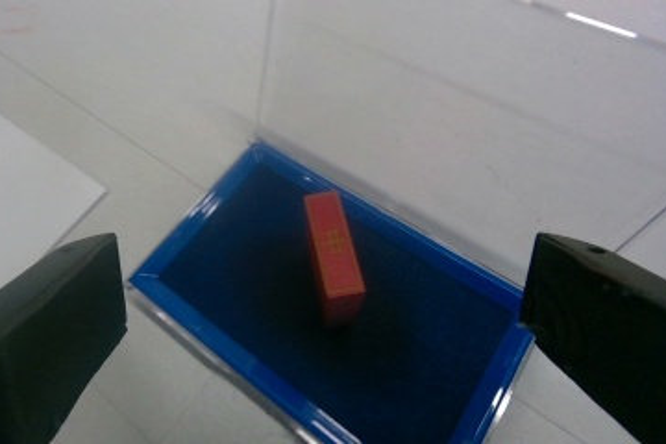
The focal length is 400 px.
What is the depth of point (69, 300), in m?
0.07
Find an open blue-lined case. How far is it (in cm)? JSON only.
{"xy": [282, 354], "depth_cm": 14.2}
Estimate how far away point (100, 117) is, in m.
0.22
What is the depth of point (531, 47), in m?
0.22
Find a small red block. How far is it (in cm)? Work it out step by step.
Position in the image: (333, 256)
Edge pixels: (314, 261), (355, 253)
Apparent span = sqrt((355 - 314)^2 + (261 - 253)^2) = 42 px
Physical span ≈ 1.2 cm
Depth = focal length * physical span / apparent span = 400 * 1.2 / 42 = 11.4 cm
